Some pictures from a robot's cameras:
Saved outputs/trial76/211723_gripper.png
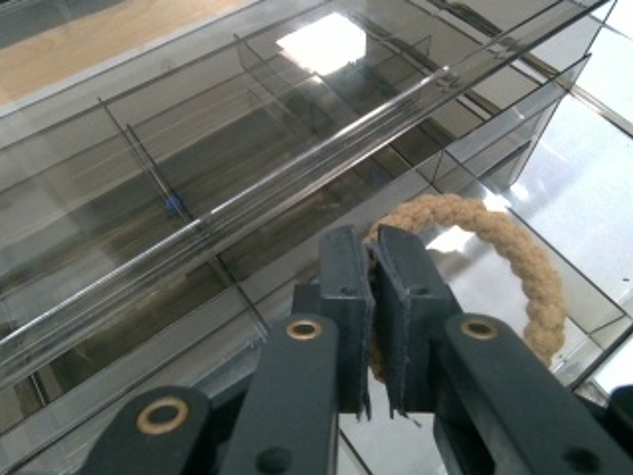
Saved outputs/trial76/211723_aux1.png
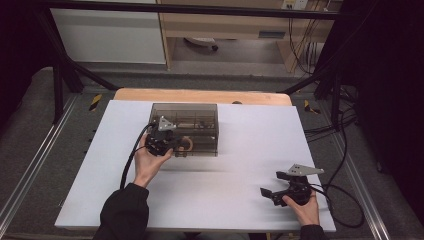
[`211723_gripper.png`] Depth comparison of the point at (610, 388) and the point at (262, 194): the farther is the point at (610, 388).
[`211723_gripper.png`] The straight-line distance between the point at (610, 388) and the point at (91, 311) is 19.6 cm.
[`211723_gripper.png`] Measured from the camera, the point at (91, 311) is 9.0 cm away.
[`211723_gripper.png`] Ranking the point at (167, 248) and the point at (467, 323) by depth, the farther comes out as the point at (167, 248).
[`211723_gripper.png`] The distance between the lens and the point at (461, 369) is 6.4 cm.
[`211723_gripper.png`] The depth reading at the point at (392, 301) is 8.4 cm.
